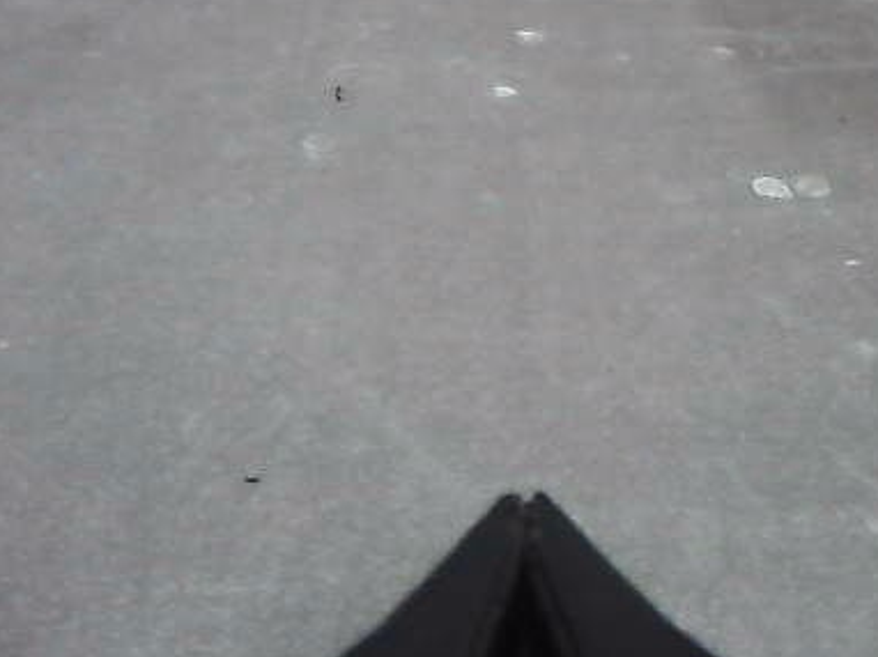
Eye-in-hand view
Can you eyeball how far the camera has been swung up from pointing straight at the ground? Roughly 53 deg
